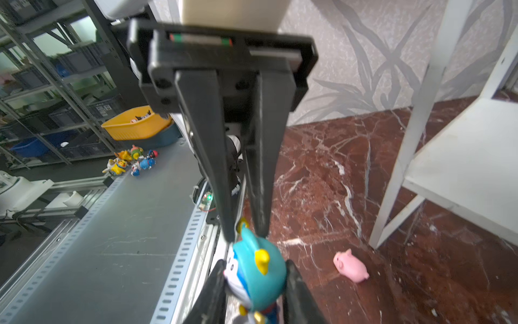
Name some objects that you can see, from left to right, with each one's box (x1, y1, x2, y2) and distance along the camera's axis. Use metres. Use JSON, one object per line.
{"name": "yellow plastic bin", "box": [101, 106, 172, 140], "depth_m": 0.655}
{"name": "yellow toy figurine", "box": [103, 158, 128, 176], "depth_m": 0.667}
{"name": "yellow toy figurine", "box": [114, 150, 133, 162], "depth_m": 0.702}
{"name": "dark blue plastic bin", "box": [117, 122, 182, 151], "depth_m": 0.731}
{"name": "yellow toy figurine", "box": [130, 145, 144, 160], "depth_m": 0.706}
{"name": "blue toy figurine", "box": [139, 158, 150, 170], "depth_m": 0.650}
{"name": "blue toy figurine", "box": [224, 224, 287, 324], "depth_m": 0.073}
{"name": "pink pig toy", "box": [333, 249, 369, 283], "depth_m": 0.279}

